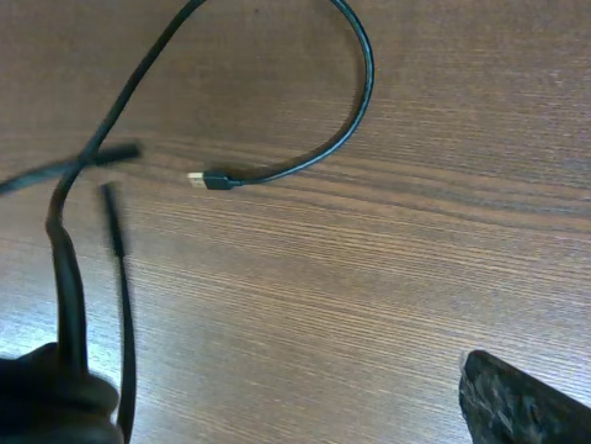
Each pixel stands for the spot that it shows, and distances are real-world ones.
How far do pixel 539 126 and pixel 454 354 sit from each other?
0.149 metres

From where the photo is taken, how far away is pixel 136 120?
1.045ft

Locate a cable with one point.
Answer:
[64,271]

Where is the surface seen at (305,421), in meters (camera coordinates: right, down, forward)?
(0.007, 0.136, 0.273)

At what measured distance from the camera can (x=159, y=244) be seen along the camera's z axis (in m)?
0.307

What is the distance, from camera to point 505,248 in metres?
0.251

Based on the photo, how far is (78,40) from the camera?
33.8 cm

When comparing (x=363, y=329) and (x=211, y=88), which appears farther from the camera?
(x=211, y=88)

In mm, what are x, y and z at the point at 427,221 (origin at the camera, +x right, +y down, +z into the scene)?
(84, 0, 262)

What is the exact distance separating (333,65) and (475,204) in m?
0.133

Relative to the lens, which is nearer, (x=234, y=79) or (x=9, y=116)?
(x=234, y=79)

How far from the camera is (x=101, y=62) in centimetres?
33.1

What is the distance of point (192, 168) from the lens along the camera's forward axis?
30.4 cm

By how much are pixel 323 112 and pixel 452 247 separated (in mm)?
124

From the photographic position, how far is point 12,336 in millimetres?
337

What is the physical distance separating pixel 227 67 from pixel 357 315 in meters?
0.205

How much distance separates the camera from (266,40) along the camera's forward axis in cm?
29.6
